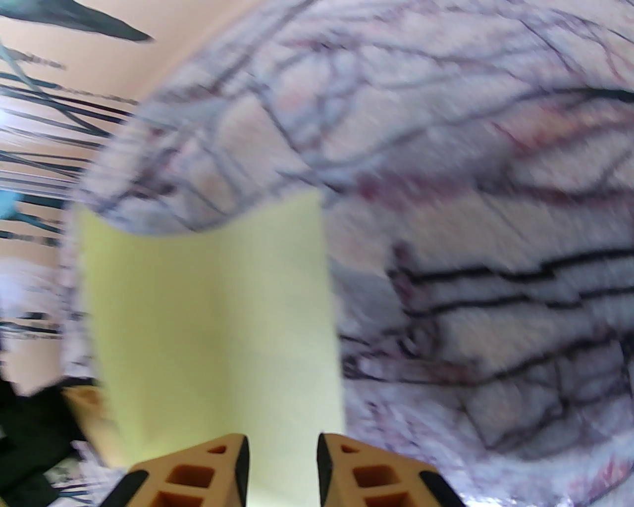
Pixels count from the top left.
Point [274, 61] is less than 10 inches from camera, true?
Yes.

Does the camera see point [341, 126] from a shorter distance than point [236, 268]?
Yes.

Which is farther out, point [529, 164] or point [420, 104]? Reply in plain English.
Measured from the camera, the farther of point [529, 164] and point [420, 104] is point [420, 104].

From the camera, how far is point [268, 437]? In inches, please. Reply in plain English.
Point [268, 437] appears at a camera distance of 6.0 inches.

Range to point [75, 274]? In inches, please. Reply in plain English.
Point [75, 274] lies at roughly 17.7 inches from the camera.

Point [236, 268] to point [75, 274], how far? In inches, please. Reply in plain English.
The distance separating point [236, 268] and point [75, 274] is roughly 16.2 inches.

